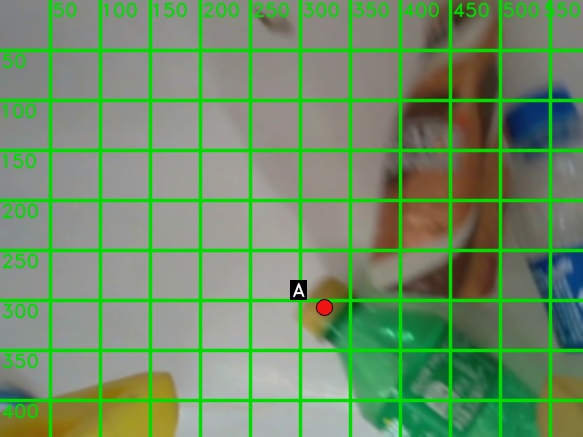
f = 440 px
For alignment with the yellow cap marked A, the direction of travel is left.
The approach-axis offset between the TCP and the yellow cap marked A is 10.6 cm.
